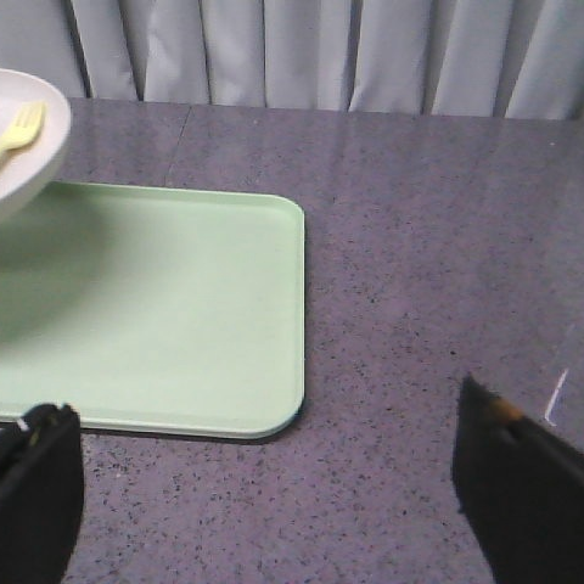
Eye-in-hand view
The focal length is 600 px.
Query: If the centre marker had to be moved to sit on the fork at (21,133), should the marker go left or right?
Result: left
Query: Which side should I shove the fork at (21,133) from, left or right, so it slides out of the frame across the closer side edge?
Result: right
